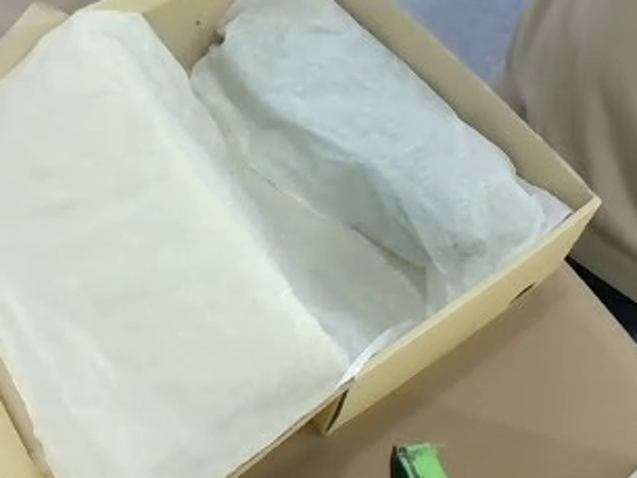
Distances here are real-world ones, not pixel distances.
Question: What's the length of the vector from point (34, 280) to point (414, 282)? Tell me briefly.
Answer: The distance from point (34, 280) to point (414, 282) is 10.0 inches.

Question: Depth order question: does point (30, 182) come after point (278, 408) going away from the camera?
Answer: yes

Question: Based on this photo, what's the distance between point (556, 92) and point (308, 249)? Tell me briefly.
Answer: The distance of point (556, 92) from point (308, 249) is about 9.2 inches.

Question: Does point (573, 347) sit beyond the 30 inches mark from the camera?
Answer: no

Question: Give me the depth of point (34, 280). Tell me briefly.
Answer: The range from the camera to point (34, 280) is 17.9 inches.

